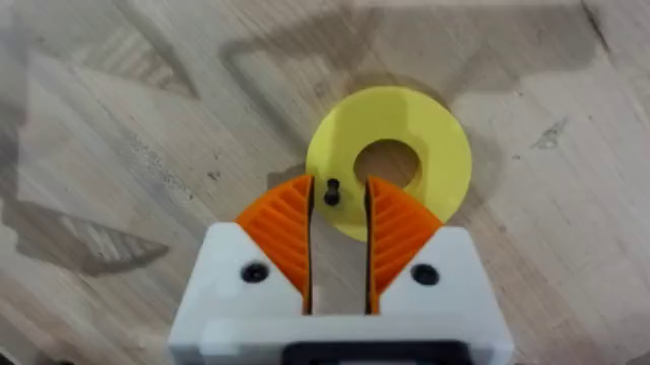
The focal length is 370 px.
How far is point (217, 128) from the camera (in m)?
0.22
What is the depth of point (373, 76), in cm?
20.7
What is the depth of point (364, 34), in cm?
20.1
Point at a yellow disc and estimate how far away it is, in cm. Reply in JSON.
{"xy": [427, 132], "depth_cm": 20.8}
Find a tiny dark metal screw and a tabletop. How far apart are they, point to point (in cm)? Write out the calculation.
Tiny dark metal screw: pixel (332, 191), depth ≈ 20.3 cm
Tabletop: pixel (121, 121), depth ≈ 22.1 cm
Offset in the image plane ≈ 13.2 cm
Depth offset = 22.1 − 20.3 = 1.8 cm
Straight-line distance = √(offset in the image plane² + depth offset²) = √(13.2² + 1.8²) = 13.3 cm
